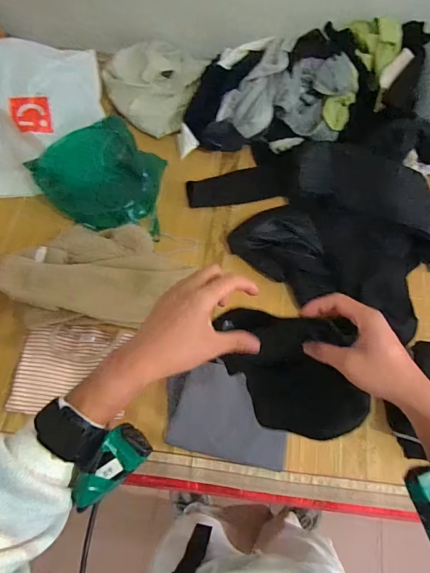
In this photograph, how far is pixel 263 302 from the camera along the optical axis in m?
1.041

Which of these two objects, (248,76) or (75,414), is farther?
(248,76)

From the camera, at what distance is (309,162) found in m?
1.146

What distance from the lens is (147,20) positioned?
1.559m

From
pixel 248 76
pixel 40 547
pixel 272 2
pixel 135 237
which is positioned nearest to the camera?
pixel 40 547

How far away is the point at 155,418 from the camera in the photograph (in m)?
0.987

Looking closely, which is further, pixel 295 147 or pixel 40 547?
pixel 295 147

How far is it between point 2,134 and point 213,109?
680mm

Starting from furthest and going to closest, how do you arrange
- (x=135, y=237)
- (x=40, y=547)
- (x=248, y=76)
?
(x=248, y=76) > (x=135, y=237) > (x=40, y=547)

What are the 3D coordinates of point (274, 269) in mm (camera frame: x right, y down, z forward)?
(188, -54, 1153)

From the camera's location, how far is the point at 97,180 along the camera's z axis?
124.2cm

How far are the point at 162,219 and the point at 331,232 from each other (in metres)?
0.534

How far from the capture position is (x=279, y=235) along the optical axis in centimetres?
112.4

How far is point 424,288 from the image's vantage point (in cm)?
108.9

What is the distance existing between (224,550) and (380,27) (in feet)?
4.892

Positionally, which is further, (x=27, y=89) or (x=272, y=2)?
(x=272, y=2)

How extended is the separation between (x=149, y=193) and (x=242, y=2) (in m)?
0.909

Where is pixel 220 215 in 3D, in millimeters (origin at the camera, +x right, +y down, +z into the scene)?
(23, -232, 1252)

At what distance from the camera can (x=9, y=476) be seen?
0.316 metres

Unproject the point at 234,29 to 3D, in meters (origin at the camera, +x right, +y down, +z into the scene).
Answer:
(0.085, -1.038, 1.544)

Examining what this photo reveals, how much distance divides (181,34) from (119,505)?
5.931 feet

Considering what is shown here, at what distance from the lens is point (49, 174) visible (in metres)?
1.257

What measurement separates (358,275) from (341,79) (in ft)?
2.099
